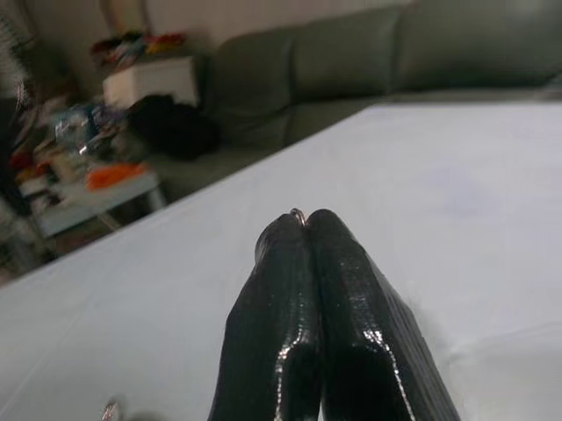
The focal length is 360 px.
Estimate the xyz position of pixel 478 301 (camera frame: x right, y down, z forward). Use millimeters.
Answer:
(109, 52, 193)

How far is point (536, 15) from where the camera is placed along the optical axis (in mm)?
904

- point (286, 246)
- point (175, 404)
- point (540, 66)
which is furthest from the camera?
point (540, 66)

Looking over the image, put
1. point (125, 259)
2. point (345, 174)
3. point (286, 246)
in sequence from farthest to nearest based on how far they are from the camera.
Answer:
point (345, 174) > point (125, 259) > point (286, 246)

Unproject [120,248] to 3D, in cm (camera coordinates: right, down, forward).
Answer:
(-14.1, 3.7, 30.9)

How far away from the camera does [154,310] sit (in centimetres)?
22.6

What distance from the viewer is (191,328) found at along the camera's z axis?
0.674ft

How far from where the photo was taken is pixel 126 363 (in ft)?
0.62

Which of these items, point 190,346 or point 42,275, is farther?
point 42,275

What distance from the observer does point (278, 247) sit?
0.07m

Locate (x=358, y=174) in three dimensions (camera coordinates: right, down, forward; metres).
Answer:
(0.086, -0.037, 0.391)

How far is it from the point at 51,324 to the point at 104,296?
3.4 cm

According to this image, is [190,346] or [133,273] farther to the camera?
[133,273]

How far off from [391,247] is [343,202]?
0.284 ft

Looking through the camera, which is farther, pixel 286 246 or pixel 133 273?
pixel 133 273

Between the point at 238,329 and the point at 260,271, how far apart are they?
0.039ft

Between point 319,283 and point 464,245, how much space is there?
0.695 ft

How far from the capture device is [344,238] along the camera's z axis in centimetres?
7.7

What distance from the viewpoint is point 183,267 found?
0.871ft

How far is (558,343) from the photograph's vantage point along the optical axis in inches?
6.41

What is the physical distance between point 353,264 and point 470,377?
0.13 m

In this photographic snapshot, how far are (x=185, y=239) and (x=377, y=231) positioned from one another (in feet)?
0.53

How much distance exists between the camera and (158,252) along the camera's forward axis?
293 mm
